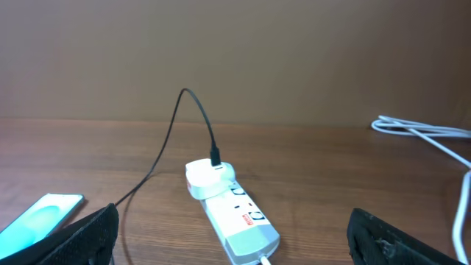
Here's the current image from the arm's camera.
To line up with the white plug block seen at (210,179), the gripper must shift left.
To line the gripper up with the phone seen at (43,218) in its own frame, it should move 27 cm left and 18 cm down.
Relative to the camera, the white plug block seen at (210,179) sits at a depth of 34 cm.
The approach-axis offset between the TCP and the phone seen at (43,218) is 18 cm.
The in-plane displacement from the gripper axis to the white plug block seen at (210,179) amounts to 3 cm left and 13 cm down.
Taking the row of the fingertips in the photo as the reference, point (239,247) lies below it.
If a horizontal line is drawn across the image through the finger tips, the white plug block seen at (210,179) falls above it.
